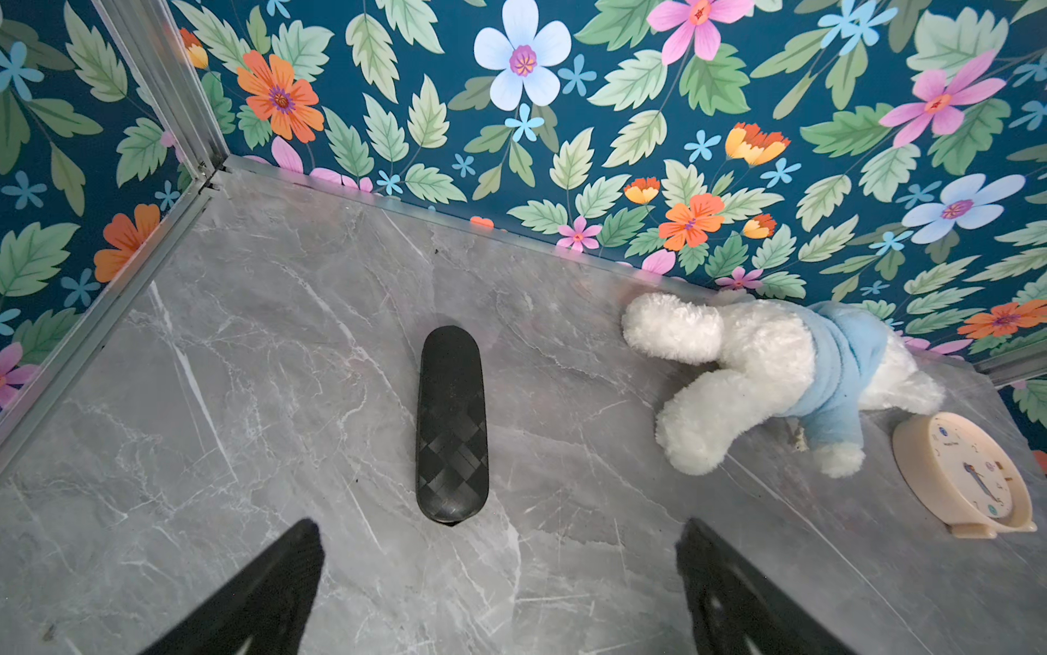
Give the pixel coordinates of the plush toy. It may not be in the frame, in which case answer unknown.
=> (781, 368)
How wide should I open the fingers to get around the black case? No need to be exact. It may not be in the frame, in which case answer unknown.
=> 60 millimetres.
